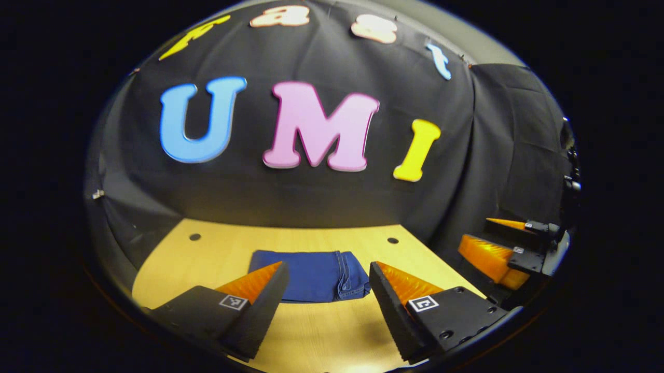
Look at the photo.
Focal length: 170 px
Operator: which is deeper the surface at (275, 128) or the surface at (343, 203)
Robot: surface at (343, 203)
Operator: which is deeper the jeans located at (311, 274) or the surface at (351, 310)
Robot: jeans located at (311, 274)
Operator: which is deeper the rumpled hem located at (346, 277) or the surface at (335, 245)
Robot: surface at (335, 245)
